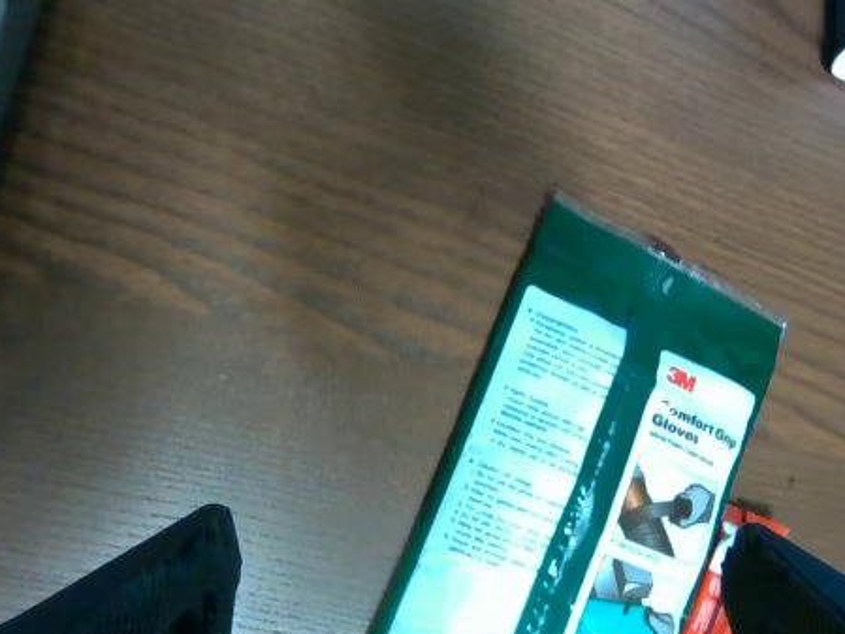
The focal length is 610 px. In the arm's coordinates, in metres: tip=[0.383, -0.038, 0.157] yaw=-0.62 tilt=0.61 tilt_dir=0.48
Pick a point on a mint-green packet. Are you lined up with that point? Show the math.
Mint-green packet: at (554, 563)
Going straight down, the gripper lands at: (355, 450)
Gap right in the image ≈ 0.082 m
Gap up in the image ≈ -0.047 m
Image right, in the arm's axes = (cos(yaw), sin(yaw)) = (cos(-0.62), sin(-0.62)) = (0.814, -0.581)
Image up, in the arm's axes = (-sin(yaw), cos(yaw)) = (0.581, 0.814)
Move = gap right * image right + gap up * image up = 0.082 * (0.814, -0.581) + (-0.047) * (0.581, 0.814) = (0.039, -0.086) m
Goal = tip + move = (0.383, -0.038) + (0.039, -0.086) = (0.422, -0.124) m
Length of the move = sqrt(0.039^2 + (-0.086)^2) = 0.094 m
Lined up (within 0.02 m)? 0.094 >= 0.02, so no
